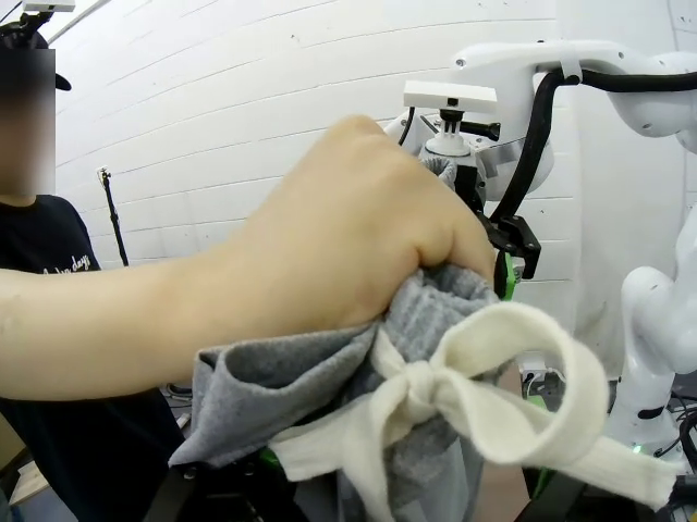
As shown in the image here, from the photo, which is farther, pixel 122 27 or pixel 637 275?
pixel 122 27

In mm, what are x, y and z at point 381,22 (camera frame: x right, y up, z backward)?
(154, 1089, -1526)

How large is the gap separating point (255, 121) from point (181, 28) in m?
0.722

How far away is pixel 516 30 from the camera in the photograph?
1.377 m

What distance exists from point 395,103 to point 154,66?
1.378m

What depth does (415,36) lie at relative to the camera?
1.515 meters

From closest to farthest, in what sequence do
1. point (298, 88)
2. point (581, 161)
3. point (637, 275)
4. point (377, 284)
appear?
1. point (377, 284)
2. point (637, 275)
3. point (581, 161)
4. point (298, 88)

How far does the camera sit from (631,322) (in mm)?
561

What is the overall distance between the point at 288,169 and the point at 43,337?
178.1cm

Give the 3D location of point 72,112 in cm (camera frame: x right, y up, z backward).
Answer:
(-187.5, 104.4, -207.7)

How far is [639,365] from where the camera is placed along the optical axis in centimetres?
54.3

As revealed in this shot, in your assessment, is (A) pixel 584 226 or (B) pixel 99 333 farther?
(A) pixel 584 226

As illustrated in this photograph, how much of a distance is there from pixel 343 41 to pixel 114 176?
5.348ft

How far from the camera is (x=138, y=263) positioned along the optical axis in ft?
7.726

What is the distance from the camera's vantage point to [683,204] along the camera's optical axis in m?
1.340

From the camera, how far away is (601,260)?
155.9 cm

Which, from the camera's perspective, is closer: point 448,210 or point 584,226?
point 448,210

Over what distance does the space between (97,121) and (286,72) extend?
135.6 cm

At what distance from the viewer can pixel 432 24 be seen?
4.832 ft

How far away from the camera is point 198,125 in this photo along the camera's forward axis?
1905mm

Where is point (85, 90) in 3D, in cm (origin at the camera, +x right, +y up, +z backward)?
(-171.3, 114.4, -199.1)

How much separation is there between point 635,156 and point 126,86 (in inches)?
105.94

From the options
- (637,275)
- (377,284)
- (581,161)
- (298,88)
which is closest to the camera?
(377,284)
